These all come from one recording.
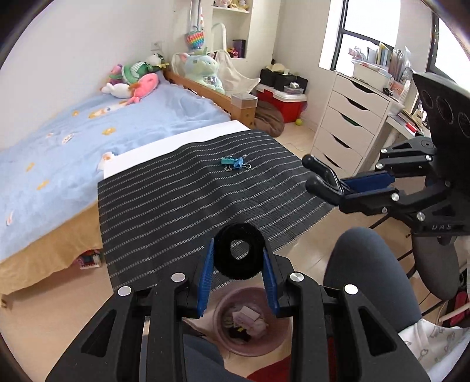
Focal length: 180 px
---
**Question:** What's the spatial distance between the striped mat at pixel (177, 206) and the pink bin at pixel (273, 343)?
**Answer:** Estimated: 45.0 cm.

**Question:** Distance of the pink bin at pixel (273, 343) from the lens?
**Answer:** The depth is 38.0 cm.

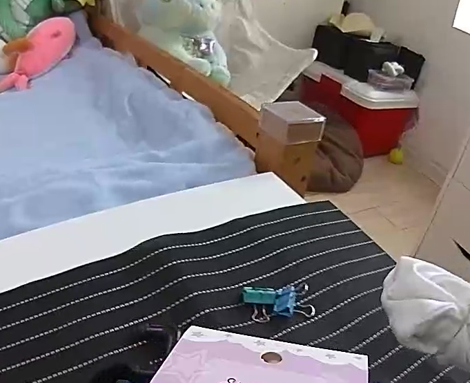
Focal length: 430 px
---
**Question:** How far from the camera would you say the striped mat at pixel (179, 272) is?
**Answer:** That's 35.6 cm.

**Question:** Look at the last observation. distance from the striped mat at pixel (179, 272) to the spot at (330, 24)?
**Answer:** roughly 162.9 cm

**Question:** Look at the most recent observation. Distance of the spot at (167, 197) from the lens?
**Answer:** Around 46.4 cm.

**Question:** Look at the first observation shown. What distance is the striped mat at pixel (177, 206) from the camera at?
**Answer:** Close to 28.5 cm.

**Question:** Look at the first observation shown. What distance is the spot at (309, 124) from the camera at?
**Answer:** The spot at (309, 124) sits about 160.1 cm away.

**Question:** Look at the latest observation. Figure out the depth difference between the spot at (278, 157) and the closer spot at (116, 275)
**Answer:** by 20.4 cm

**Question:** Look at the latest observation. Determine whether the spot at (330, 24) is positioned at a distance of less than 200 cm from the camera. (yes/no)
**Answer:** yes

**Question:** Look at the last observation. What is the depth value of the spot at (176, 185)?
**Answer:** That's 52.5 cm.

